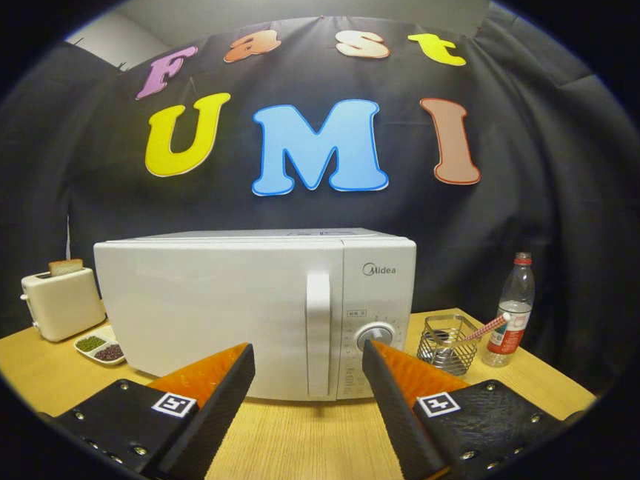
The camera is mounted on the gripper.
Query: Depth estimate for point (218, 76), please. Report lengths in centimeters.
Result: about 58.0 cm
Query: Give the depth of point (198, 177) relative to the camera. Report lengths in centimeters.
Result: about 58.0 cm
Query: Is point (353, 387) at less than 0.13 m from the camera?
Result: no
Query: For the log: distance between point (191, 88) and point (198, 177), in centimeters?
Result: about 42.1 cm
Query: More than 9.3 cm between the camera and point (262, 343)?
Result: yes
